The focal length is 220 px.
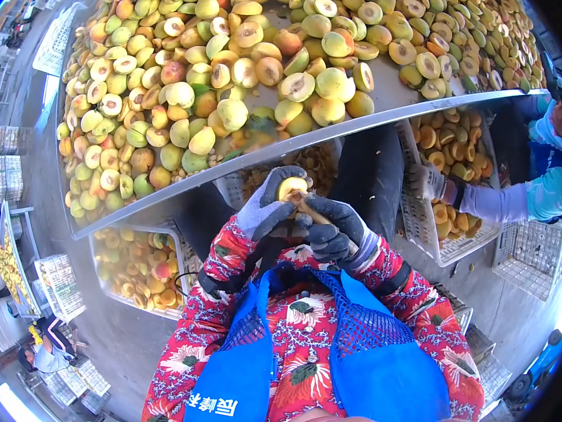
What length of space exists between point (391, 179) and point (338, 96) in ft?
0.688

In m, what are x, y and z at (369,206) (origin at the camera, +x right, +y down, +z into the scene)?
(0.183, -0.007, 0.423)

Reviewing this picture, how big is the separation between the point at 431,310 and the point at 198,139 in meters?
0.506

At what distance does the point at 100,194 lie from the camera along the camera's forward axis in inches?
16.29

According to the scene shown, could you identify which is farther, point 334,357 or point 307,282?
point 307,282

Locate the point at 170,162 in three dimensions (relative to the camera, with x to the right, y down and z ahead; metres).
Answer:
(-0.233, -0.102, 0.407)

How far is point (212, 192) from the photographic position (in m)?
0.540

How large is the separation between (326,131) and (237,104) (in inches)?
6.49

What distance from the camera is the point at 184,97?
34.8cm

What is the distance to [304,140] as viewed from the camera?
0.356 m

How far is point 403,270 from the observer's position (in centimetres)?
30.4

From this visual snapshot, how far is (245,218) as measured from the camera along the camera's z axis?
0.315 m

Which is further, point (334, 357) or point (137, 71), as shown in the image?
point (137, 71)

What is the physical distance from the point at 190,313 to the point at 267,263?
0.202 metres

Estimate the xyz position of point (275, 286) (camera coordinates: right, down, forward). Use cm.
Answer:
(-0.8, 13.8, 37.9)

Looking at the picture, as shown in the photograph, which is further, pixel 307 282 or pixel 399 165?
pixel 399 165

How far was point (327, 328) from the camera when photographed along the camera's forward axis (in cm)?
24.6

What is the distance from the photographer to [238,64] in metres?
0.338

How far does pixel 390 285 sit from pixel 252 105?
420mm

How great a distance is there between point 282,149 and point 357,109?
16.8cm

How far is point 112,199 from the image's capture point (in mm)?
414
